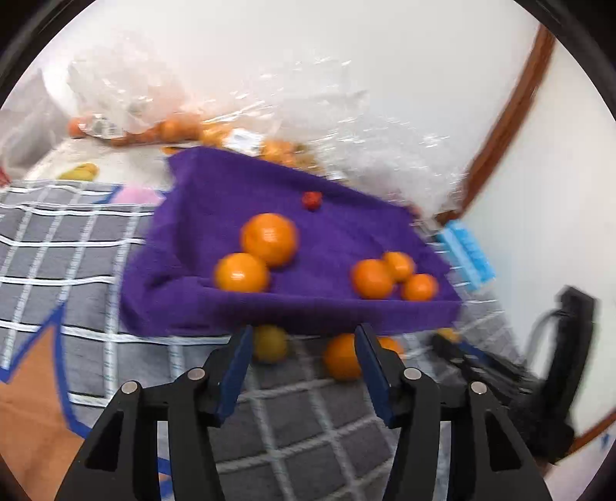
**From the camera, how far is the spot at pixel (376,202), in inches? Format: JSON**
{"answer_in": 14.1}

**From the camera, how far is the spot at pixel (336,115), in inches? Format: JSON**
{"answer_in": 14.2}

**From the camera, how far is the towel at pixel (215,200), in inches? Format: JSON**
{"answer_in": 8.4}

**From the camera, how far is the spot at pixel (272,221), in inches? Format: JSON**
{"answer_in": 6.9}

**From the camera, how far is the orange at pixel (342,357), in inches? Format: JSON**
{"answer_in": 5.7}

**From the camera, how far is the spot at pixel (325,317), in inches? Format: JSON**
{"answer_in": 6.1}

